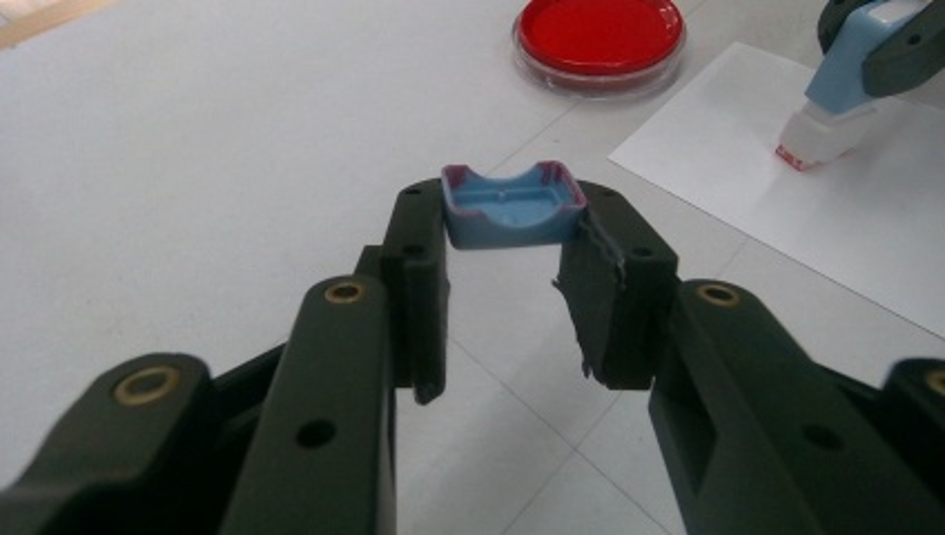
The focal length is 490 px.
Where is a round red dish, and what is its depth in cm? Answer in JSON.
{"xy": [591, 39], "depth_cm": 22.3}
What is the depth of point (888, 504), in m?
0.043
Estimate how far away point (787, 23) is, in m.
0.239
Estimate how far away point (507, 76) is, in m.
0.232
